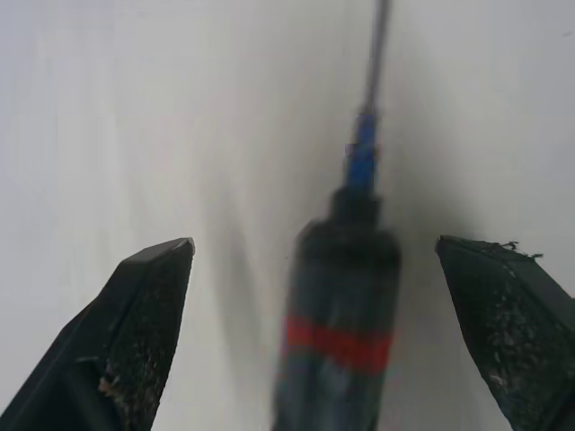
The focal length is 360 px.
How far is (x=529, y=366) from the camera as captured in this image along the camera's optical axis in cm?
6.4

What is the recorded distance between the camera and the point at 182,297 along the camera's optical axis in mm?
93

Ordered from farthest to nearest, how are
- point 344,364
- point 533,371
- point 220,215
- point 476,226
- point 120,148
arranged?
point 120,148 > point 220,215 > point 476,226 > point 344,364 > point 533,371

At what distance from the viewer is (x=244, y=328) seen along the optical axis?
148 millimetres

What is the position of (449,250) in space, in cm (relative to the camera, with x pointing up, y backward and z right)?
(-0.9, -9.3, 4.3)

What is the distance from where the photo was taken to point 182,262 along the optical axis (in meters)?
0.090

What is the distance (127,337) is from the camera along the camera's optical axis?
62 mm

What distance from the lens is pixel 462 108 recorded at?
112 millimetres

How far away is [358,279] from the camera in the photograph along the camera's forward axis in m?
0.084

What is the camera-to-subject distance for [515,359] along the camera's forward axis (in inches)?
2.64

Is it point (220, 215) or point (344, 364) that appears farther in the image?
point (220, 215)

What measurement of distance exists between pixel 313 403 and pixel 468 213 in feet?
0.237

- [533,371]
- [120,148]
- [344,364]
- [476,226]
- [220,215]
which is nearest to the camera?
[533,371]

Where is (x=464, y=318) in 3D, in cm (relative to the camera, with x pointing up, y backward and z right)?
(-2.4, -8.5, 4.3)

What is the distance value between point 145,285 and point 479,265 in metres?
0.071

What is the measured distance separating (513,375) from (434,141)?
7.1 cm

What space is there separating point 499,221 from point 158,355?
0.101 m

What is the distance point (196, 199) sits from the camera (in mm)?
169

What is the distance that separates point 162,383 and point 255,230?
8.0 centimetres

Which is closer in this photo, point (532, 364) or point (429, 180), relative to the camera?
point (532, 364)

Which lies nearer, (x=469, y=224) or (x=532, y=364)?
(x=532, y=364)

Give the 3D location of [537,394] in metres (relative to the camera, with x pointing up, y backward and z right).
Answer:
(-0.032, -0.063, 0.045)
